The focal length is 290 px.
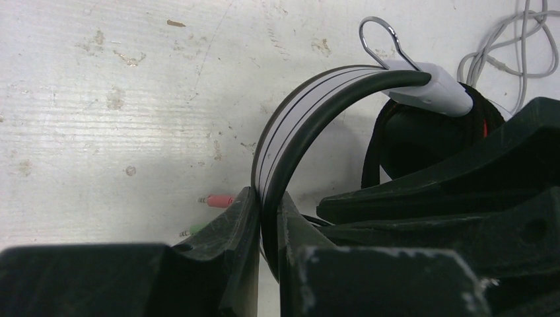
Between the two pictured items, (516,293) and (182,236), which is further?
(182,236)

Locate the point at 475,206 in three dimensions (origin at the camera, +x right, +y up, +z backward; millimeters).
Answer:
(86, -19, -124)

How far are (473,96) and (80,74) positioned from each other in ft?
0.779

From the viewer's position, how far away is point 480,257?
8.6cm

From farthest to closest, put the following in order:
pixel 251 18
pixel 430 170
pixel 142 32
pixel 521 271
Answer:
pixel 251 18
pixel 142 32
pixel 430 170
pixel 521 271

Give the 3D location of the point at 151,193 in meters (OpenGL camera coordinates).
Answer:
(-0.090, -0.022, -0.201)

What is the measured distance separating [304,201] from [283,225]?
15.9cm

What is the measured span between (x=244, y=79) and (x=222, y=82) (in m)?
0.018

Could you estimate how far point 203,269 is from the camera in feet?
0.148

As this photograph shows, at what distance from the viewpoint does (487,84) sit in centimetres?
34.5

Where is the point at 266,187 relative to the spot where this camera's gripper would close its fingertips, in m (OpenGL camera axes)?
(0.000, 0.006, 0.026)

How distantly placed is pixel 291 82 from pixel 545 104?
0.171m

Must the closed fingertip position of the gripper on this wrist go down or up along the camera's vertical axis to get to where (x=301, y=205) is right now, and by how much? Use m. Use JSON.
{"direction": "down", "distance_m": 0.021}

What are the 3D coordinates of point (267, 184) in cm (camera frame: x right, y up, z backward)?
(-0.5, -1.0, -12.3)

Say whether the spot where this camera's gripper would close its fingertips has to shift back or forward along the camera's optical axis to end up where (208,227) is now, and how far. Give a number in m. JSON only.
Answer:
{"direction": "back", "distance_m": 0.058}

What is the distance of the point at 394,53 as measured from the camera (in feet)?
0.939

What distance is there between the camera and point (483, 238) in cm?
8.9

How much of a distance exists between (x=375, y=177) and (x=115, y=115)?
189 mm

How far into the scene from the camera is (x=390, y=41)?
0.284m

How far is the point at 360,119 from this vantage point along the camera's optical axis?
10.70 inches

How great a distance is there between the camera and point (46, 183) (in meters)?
0.177

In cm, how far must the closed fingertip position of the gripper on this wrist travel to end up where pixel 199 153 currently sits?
8.7

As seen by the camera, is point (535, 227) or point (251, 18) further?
point (251, 18)

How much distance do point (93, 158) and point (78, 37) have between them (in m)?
0.078

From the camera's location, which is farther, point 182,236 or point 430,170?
point 182,236

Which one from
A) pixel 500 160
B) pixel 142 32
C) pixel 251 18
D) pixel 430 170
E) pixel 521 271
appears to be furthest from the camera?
pixel 251 18

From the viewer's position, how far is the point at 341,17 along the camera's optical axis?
0.855ft
